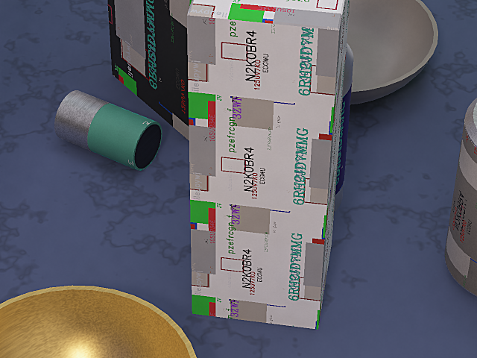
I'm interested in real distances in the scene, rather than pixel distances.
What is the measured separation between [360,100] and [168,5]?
0.142 m

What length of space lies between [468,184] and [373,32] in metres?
0.249

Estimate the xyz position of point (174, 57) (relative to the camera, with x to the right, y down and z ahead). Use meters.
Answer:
(-0.040, -0.076, 0.879)

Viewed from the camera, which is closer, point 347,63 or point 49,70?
point 347,63

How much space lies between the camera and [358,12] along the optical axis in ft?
3.271

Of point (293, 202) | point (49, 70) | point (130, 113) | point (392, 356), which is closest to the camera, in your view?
point (293, 202)

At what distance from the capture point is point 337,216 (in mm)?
859

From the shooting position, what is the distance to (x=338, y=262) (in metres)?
0.830

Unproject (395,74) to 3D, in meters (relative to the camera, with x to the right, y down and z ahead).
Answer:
(0.107, -0.071, 0.953)

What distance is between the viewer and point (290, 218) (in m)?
0.736

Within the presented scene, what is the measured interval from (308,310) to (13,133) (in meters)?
0.252

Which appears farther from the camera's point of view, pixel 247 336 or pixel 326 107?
pixel 247 336

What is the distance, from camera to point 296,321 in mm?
787

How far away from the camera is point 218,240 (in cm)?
75.5

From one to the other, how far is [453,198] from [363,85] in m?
0.175

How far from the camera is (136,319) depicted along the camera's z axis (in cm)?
74.8

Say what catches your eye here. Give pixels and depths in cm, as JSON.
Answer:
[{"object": "battery", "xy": [108, 130], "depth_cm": 87.4}]

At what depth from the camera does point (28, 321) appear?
2.461ft
